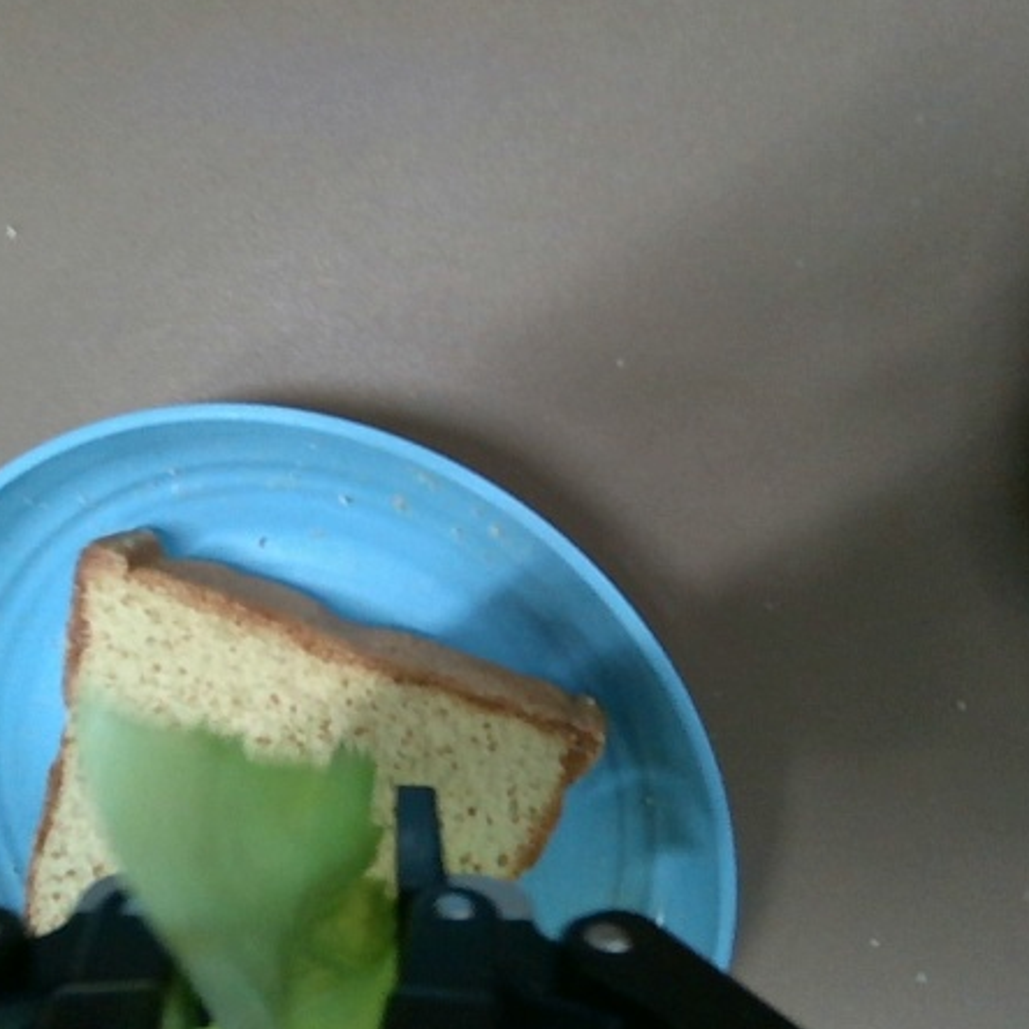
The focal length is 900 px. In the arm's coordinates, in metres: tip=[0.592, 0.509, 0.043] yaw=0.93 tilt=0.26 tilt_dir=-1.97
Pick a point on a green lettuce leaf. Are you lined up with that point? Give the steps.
Green lettuce leaf: at (244, 856)
Where the gripper would land: (322, 840)
Gap right in the picture ≈ -0.005 m
Gap up in the picture ≈ 0.010 m
Picture right, in the arm's axes = (cos(yaw), sin(yaw)) = (cos(0.93), sin(0.93)) = (0.598, 0.802)
Picture up, in the arm's axes = (-sin(yaw), cos(yaw)) = (-0.802, 0.598)
Move = gap right · picture right + gap up · picture up = -0.005 · (0.598, 0.802) + 0.010 · (-0.802, 0.598) = (-0.011, 0.002) m
Target = tip + move = (0.592, 0.509) + (-0.011, 0.002) = (0.581, 0.511) m
Distance to move = √((-0.011)² + 0.002²) = 0.011 m
Lined up (within 0.02 m)? 0.011 < 0.02, so yes
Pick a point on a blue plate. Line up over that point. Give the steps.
Blue plate: at (320, 504)
Where the gripper would land: (322, 840)
Gap right in the picture ≈ -0.010 m
Gap up in the picture ≈ 0.056 m
Picture right, in the arm's axes = (cos(yaw), sin(yaw)) = (cos(0.93), sin(0.93)) = (0.598, 0.802)
Picture up, in the arm's axes = (-sin(yaw), cos(yaw)) = (-0.802, 0.598)
Move = gap right · picture right + gap up · picture up = -0.010 · (0.598, 0.802) + 0.056 · (-0.802, 0.598) = (-0.051, 0.025) m
Target = tip + move = (0.592, 0.509) + (-0.051, 0.025) = (0.541, 0.534) m
Distance to move = √((-0.051)² + 0.025²) = 0.057 m
Lined up before moving (within 0.02 m)? 0.057 ≥ 0.02, so no
